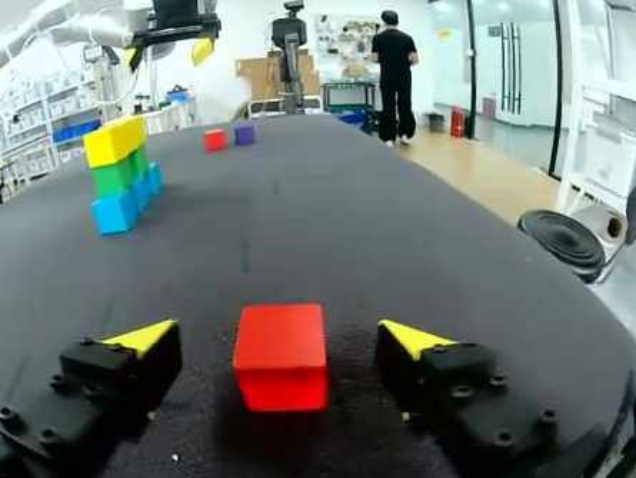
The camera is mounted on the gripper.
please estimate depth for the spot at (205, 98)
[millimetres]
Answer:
3899 millimetres.
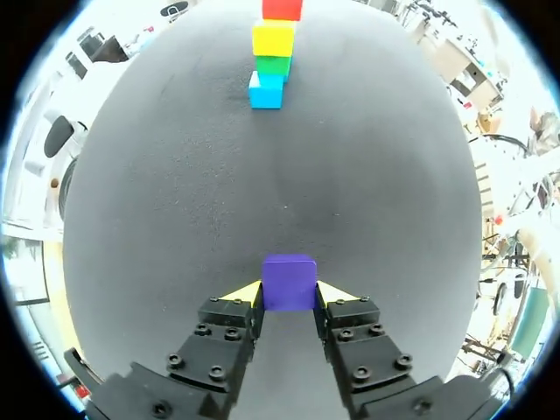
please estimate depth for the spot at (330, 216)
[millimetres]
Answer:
155 millimetres.
